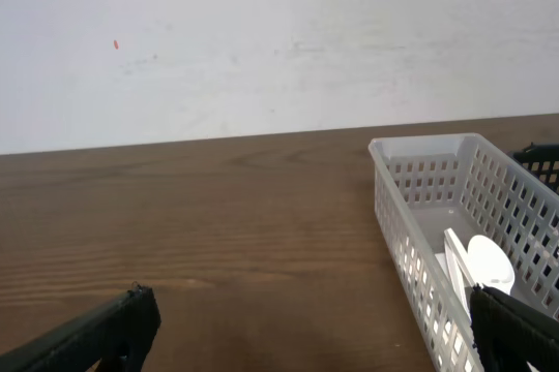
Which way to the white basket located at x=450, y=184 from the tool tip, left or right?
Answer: right
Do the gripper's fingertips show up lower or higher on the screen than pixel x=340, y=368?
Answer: higher
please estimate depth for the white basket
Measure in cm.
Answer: 39.7cm
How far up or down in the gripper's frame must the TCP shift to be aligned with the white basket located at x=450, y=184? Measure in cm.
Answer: 10.0cm down
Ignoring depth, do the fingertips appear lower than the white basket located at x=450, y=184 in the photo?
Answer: yes
